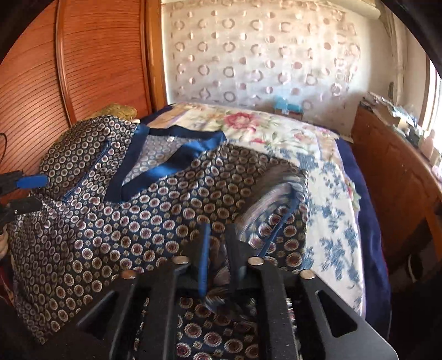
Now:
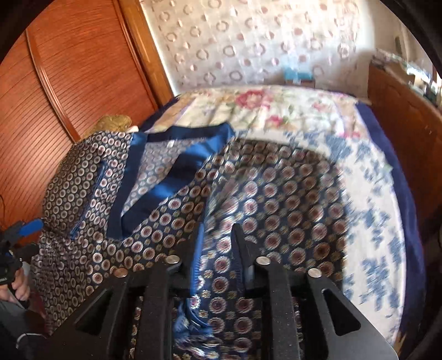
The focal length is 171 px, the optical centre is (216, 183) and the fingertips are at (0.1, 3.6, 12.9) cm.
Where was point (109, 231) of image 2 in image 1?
[108, 196]
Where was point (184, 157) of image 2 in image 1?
[184, 148]
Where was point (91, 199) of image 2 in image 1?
[90, 170]
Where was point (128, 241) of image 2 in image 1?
[126, 204]
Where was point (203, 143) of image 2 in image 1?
[200, 142]
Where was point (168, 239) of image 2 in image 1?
[164, 205]
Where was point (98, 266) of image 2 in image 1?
[91, 223]
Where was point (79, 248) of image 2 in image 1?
[72, 209]
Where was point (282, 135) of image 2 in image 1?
[263, 147]
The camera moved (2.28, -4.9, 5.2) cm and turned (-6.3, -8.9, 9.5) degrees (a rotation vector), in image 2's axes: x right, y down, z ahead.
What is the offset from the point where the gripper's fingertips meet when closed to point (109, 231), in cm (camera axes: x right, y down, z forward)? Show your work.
In image 1: (108, 196)
Lens distortion: too large to triangulate
Estimated depth ≈ 20.1 cm
Right of the camera ≈ -15.2 cm
Down from the camera ≈ 6.8 cm
From the fingertips = (right, down, depth) - fingertips = (-15.2, 6.8, 20.1) - (0.1, 3.6, 12.9) = (-15.3, 3.2, 7.2) cm
Between the fingers? no
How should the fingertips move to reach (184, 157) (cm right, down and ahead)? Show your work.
In image 1: (184, 148)
Lens distortion: small
Corrected for the turn = (184, 148) rotated by (6.3, 8.9, -9.5) degrees = (203, 133)
Shift in y = 133 - 157 = -24 px
Pixels from centre = 133 - 183 = -50 px
Depth = (focal length · move down - pixels from centre · move ahead) / shift = (171 · (-4.9) - (-50) · 5.2) / (-24) = (-837.9 - (-260)) / (-24) = -577.9 / (-24) = 24.1 cm
Right of the camera ≈ -4.7 cm
Down from the camera ≈ -3.7 cm
From the fingertips = (right, down, depth) - fingertips = (-4.7, -3.7, 24.1) - (0.1, 3.6, 12.9) = (-4.8, -7.3, 11.2) cm
Between the fingers? no
